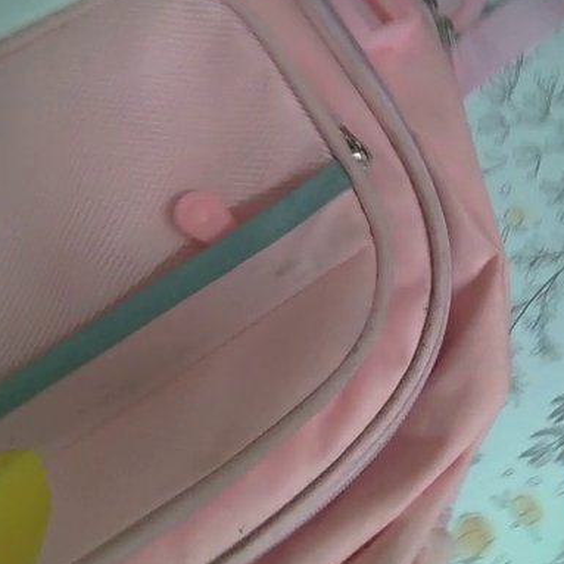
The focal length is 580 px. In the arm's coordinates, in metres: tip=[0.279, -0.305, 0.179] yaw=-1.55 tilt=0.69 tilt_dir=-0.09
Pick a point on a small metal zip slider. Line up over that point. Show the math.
Small metal zip slider: at (360, 152)
Where the gripper would land: (286, 441)
Error right in the picture ≈ 0.024 m
Error up in the picture ≈ 0.088 m
Picture right, in the arm's axes = (cos(yaw), sin(yaw)) = (cos(-1.55), sin(-1.55)) = (0.021, -1.000)
Picture up, in the arm's axes = (-sin(yaw), cos(yaw)) = (1.000, 0.021)
Move = error right * picture right + error up * picture up = 0.024 * (0.021, -1.000) + 0.088 * (1.000, 0.021) = (0.089, -0.022) m
New position = tip + move = (0.279, -0.305) + (0.089, -0.022) = (0.368, -0.327) m
Distance to move = sqrt(0.089^2 + (-0.022)^2) = 0.092 m
Lined up before the move (within 0.02 m)? 0.092 >= 0.02, so no
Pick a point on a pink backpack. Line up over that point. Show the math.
Pink backpack: at (164, 239)
Where the gripper would land: (286, 441)
Error right in the picture ≈ -0.037 m
Error up in the picture ≈ 0.060 m
Picture right, in the arm's axes = (cos(yaw), sin(yaw)) = (cos(-1.55), sin(-1.55)) = (0.021, -1.000)
Picture up, in the arm's axes = (-sin(yaw), cos(yaw)) = (1.000, 0.021)
Move = error right * picture right + error up * picture up = -0.037 * (0.021, -1.000) + 0.060 * (1.000, 0.021) = (0.059, 0.038) m
New position = tip + move = (0.279, -0.305) + (0.059, 0.038) = (0.338, -0.267) m
Distance to move = sqrt(0.059^2 + 0.038^2) = 0.070 m
Lined up before the move (within 0.02 m)? 0.070 >= 0.02, so no
